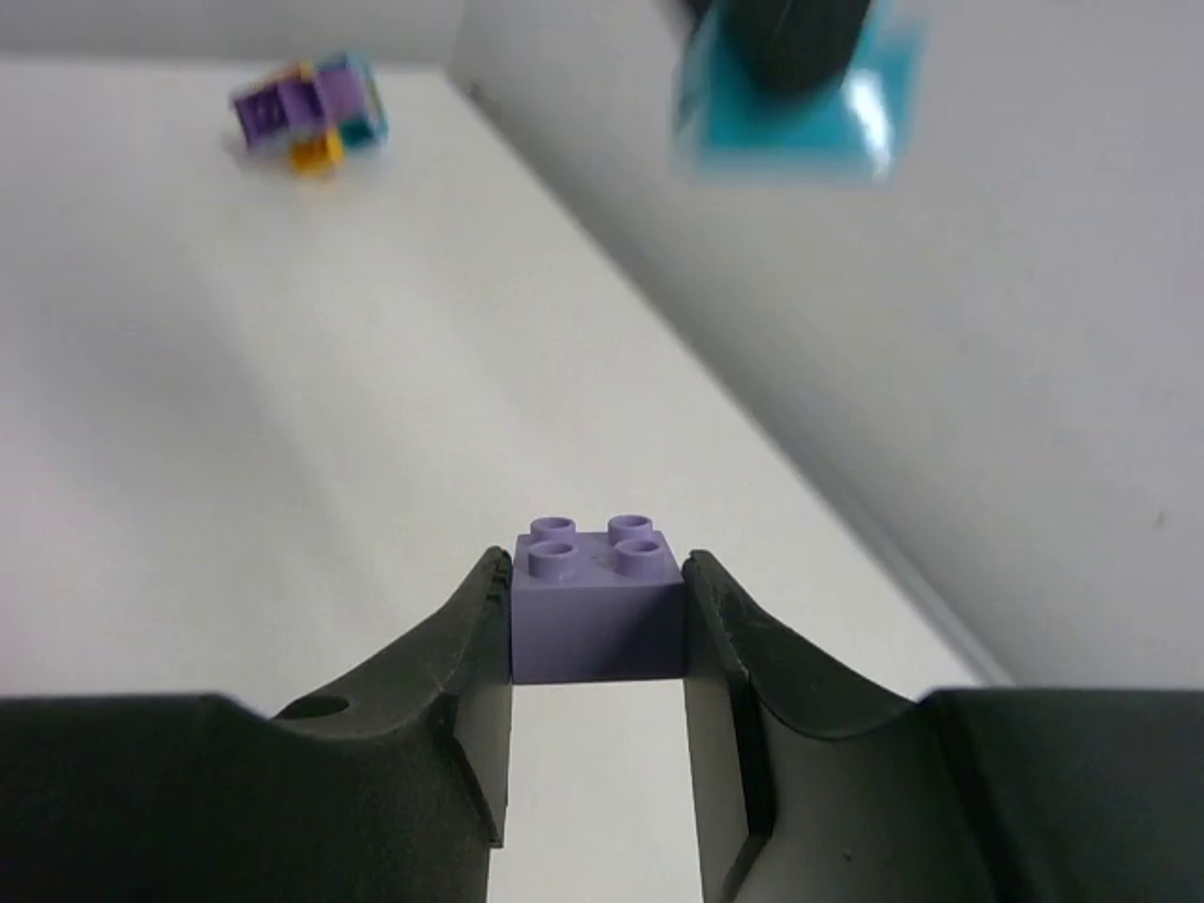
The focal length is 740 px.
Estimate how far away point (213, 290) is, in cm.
44.1
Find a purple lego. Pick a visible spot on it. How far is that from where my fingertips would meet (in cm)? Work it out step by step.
Where the fingertips would meet: pixel (601, 573), depth ~ 14.9 cm
Purple lego: pixel (595, 597), depth ~ 13.1 cm
Ahead = object depth - fingertip depth = 13.1 - 14.9 = -1.8 cm
Right of the fingertips ~ -0.1 cm
Down from the fingertips ~ 0.2 cm
Straight-line distance = sqrt(ahead**2 + right**2 + down**2) = sqrt((-1.8)**2 + (-0.1)**2 + 0.2**2) = 1.8 cm
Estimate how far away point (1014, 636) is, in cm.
54.8
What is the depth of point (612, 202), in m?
0.695
